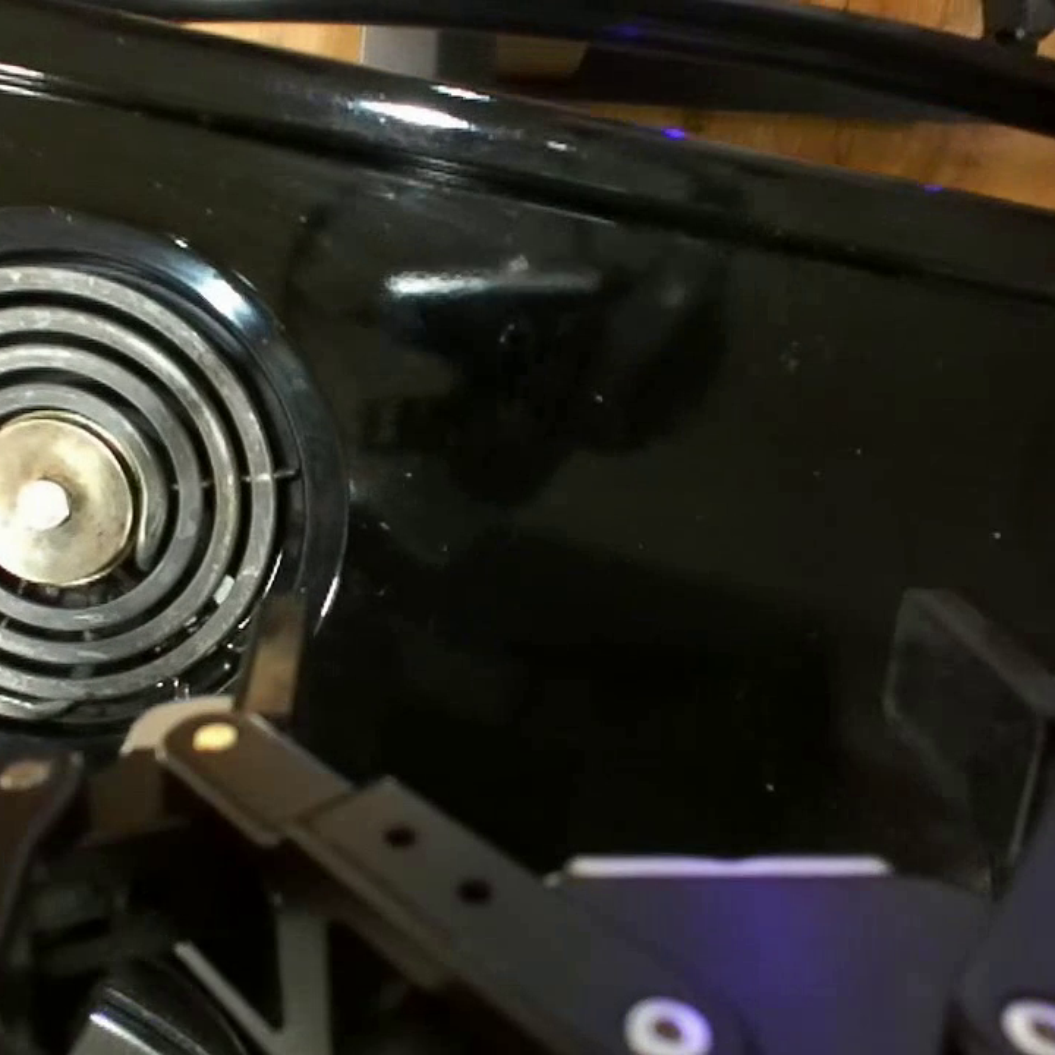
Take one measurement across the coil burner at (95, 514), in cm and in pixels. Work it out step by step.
Real size ≈ 15.2 cm
Endpoints: (61, 255), (122, 720)
Apparent size = sqrt((122 - 61)^2 + (720 - 255)^2) = 469 px
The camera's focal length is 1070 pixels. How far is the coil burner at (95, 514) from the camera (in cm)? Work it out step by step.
Distance from the camera = focal length * real size / apparent size = 1070 * 15.2 / 469 = 34.7 cm
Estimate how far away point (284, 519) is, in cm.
34.9
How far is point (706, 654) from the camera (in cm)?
35.5
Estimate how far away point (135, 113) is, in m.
0.331
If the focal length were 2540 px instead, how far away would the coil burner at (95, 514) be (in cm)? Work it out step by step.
Distance from the camera = focal length * real size / apparent size = 2540 * 15.2 / 469 = 82.3 cm
